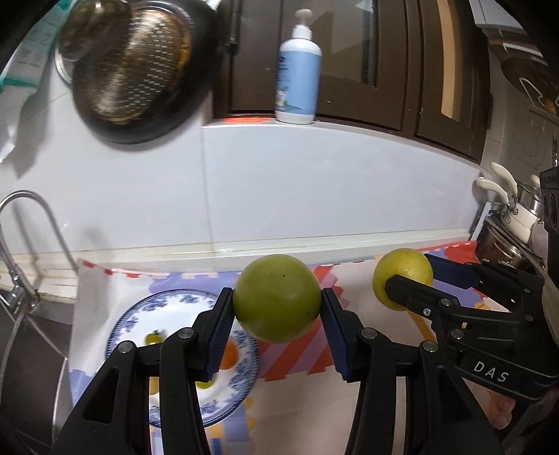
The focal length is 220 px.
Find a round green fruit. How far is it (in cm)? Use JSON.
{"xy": [276, 294], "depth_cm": 9.6}
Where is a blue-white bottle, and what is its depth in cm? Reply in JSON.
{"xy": [299, 54], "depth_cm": 20.6}
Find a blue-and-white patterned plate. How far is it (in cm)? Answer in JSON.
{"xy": [167, 312], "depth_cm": 28.2}
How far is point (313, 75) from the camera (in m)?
0.232
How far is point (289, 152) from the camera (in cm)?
28.2
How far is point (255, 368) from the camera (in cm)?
22.0
